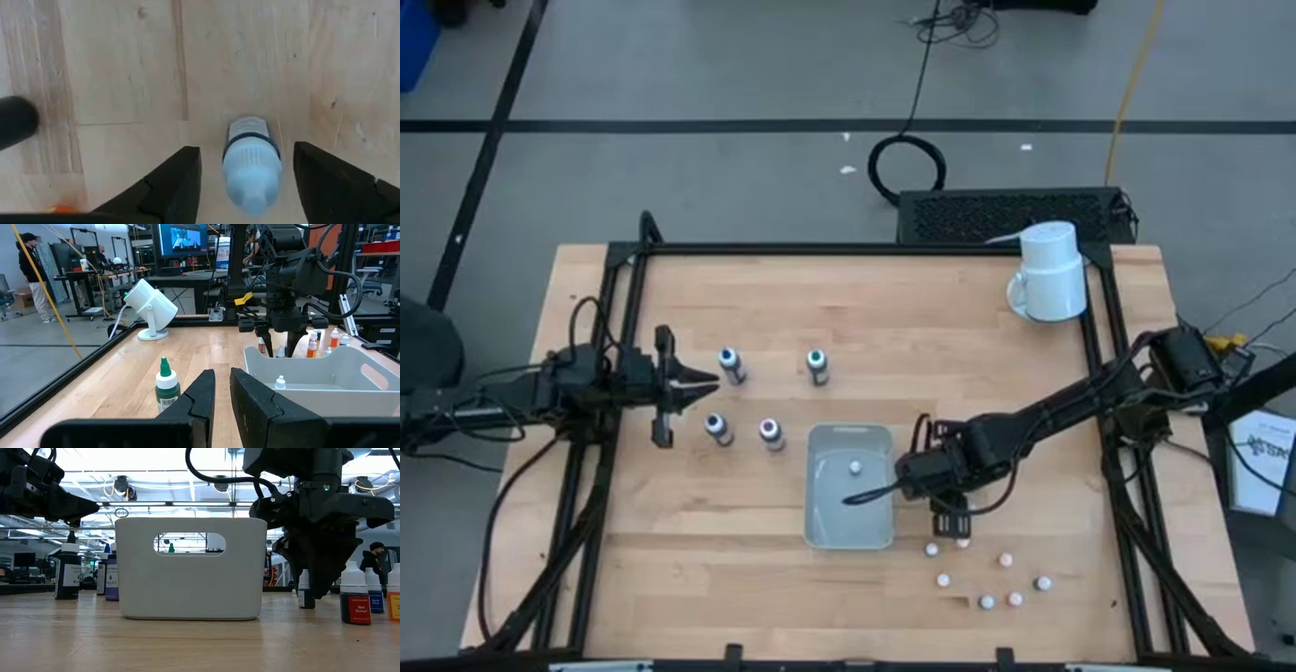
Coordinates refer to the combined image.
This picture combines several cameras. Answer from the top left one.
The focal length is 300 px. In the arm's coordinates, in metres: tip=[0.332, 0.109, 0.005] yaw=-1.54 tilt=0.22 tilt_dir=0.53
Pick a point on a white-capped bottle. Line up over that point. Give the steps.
White-capped bottle: pixel (250, 160)
Where the gripper would land: (248, 152)
Gap right in the picture: about 0.001 m
Gap up in the picture: about 0.005 m (measured in the arm's xy plane; from this camera angle, the point appears below the landing spot)
Picture right, in the arm's axes = (cos(yaw), sin(yaw)) = (cos(-1.54), sin(-1.54)) = (0.031, -1.000)
Picture up, in the arm's axes = (-sin(yaw), cos(yaw)) = (1.000, 0.031)
Move = gap right * picture right + gap up * picture up = 0.001 * (0.031, -1.000) + 0.005 * (1.000, 0.031) = (0.005, -0.001) m
New position = tip + move = (0.332, 0.109) + (0.005, -0.001) = (0.337, 0.108) m
Distance to move = sqrt(0.005^2 + (-0.001)^2) = 0.005 m
Already lined up (within 0.02 m)? 0.005 < 0.02, so yes
